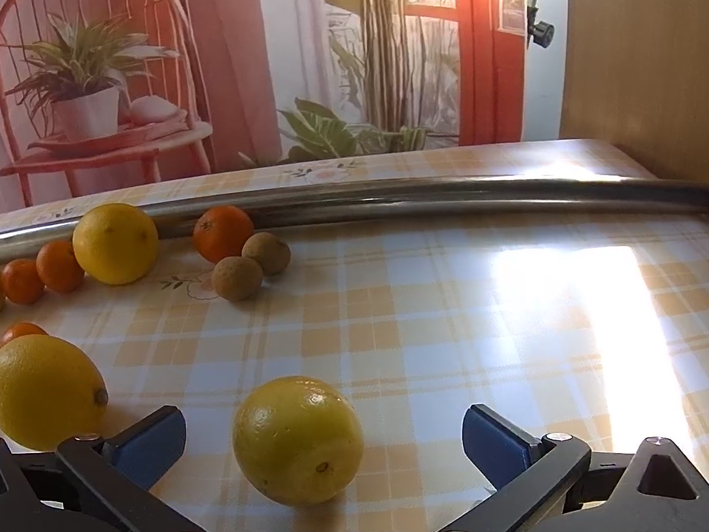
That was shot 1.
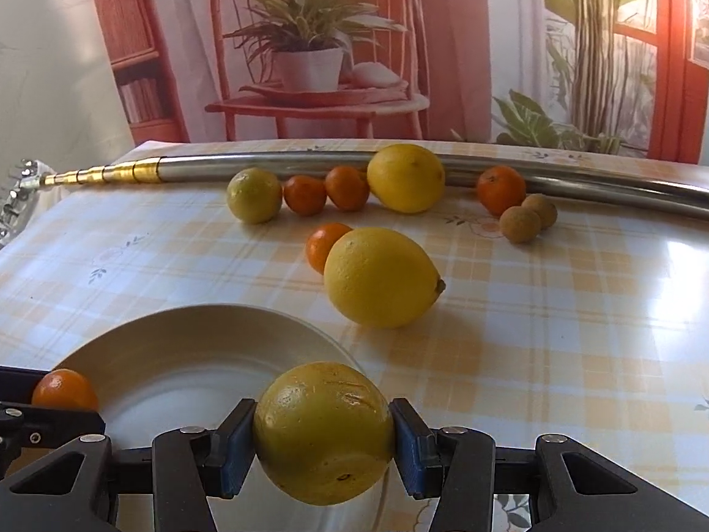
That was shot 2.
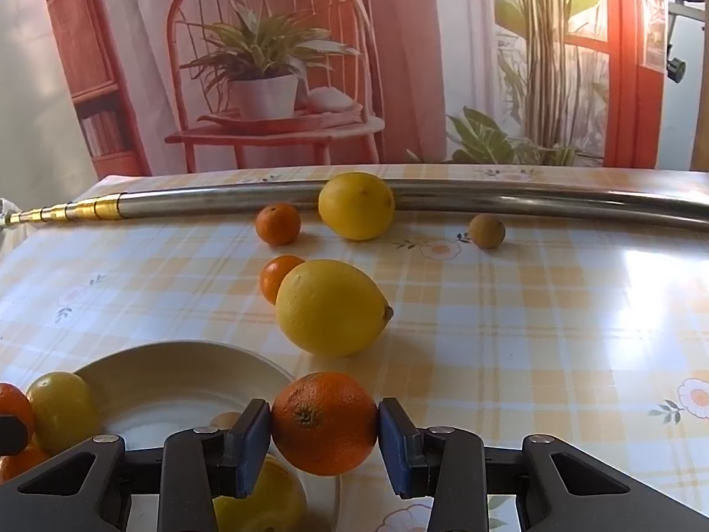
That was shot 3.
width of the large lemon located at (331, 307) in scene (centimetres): 6.1
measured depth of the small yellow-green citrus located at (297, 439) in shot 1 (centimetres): 14.1
